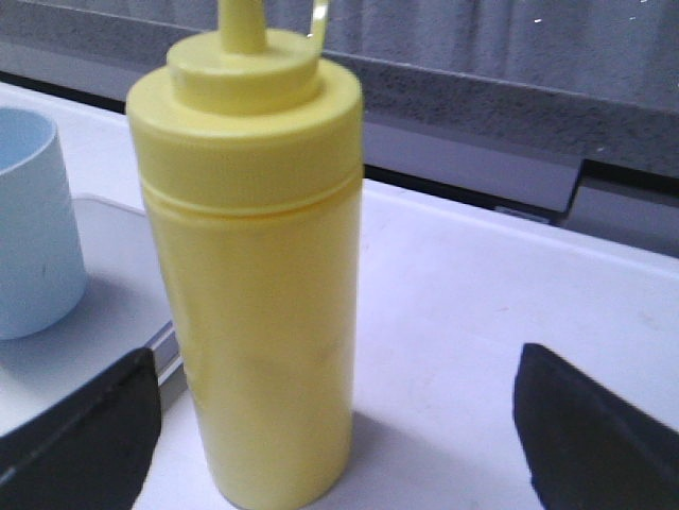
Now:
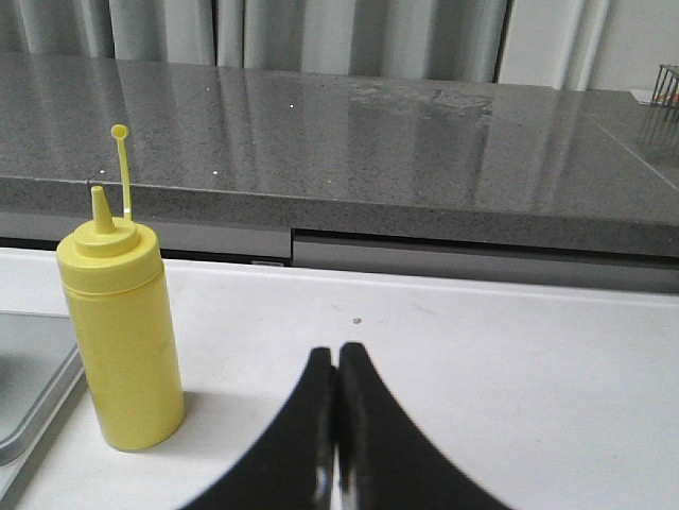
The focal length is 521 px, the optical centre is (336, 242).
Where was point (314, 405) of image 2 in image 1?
on the gripper
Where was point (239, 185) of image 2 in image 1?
[511, 72]
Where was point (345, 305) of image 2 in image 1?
[669, 322]
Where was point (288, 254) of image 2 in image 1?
[561, 206]
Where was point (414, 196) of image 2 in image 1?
out of view
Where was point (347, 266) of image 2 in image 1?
[670, 248]
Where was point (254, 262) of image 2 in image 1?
[499, 210]
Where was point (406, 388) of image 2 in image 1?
out of view
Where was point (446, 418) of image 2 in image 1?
out of view
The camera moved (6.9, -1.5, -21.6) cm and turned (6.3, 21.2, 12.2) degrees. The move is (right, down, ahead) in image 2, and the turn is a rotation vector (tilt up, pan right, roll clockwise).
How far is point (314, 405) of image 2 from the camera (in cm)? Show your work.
Same point in image 1: it moves with the camera, so can't triangulate
Estimated depth ≈ 8.6 cm
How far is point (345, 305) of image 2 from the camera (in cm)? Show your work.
Same point in image 1: (669, 322)
Lens distortion: small
Without the rotation = (669, 322) rotated by (-6.3, -21.2, -12.2) degrees = (458, 321)
Parallax in x = 458 - 345 = 113 px
Pixels from centre = 458 - 336 = 122 px
Depth = (focal length × move right - pixels from centre × move ahead) / parallax = (521 × 6.9 - 122 × (-21.6)) / 113 = (3594.9 - (-2635.2)) / 113 = 6230.1 / 113 = 55.1 cm
